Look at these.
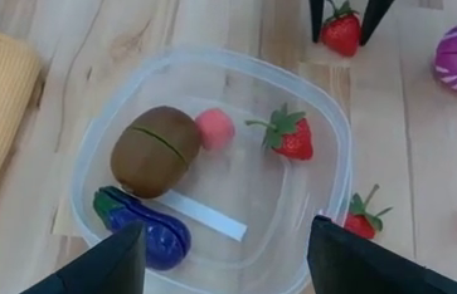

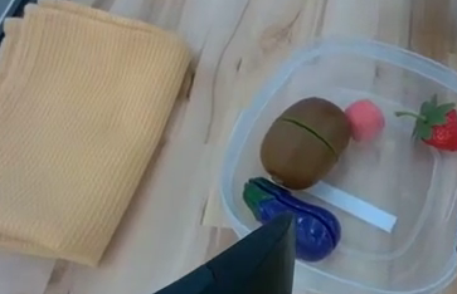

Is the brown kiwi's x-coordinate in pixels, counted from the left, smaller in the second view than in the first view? no
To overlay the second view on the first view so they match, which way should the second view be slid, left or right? left
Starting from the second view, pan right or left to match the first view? right
